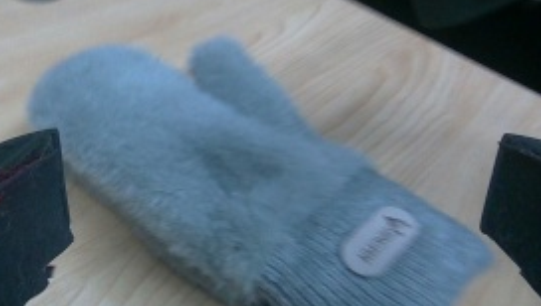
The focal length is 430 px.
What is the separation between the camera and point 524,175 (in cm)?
8.7

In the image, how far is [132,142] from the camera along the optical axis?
0.613 ft

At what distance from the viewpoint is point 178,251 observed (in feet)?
0.590

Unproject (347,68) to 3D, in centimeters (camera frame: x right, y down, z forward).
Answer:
(6.4, -7.2, 36.7)

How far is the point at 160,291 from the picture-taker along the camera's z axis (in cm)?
19.7

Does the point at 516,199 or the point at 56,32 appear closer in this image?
the point at 516,199

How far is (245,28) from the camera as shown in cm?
37.9

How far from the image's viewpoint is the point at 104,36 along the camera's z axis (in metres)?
0.327

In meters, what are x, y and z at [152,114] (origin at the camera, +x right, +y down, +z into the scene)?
(-0.055, -0.018, 0.195)

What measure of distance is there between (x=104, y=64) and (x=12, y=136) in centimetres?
8.4

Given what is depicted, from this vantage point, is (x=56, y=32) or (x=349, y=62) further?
(x=349, y=62)

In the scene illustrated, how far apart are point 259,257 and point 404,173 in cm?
15.0

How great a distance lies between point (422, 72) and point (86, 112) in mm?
297

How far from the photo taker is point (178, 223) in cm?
17.7

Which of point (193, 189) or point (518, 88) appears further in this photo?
point (518, 88)

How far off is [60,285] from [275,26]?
0.287 metres

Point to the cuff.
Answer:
(378, 241)

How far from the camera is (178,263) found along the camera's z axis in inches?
7.51
